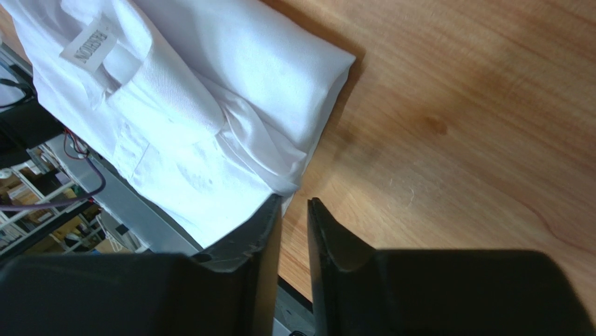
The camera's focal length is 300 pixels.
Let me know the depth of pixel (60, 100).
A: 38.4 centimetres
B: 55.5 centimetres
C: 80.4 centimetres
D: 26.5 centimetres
D
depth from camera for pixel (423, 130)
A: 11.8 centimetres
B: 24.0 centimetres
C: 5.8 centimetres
A
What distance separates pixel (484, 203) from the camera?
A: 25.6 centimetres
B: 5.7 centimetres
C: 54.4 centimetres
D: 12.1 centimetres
D
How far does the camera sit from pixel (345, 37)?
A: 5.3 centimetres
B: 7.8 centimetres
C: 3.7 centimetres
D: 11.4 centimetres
D
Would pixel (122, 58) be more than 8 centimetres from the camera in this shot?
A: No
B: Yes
B
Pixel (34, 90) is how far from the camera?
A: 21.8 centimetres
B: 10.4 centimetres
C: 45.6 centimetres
C
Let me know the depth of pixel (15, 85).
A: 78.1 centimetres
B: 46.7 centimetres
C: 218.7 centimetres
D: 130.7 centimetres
B
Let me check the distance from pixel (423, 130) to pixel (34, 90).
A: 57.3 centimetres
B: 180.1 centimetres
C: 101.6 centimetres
A
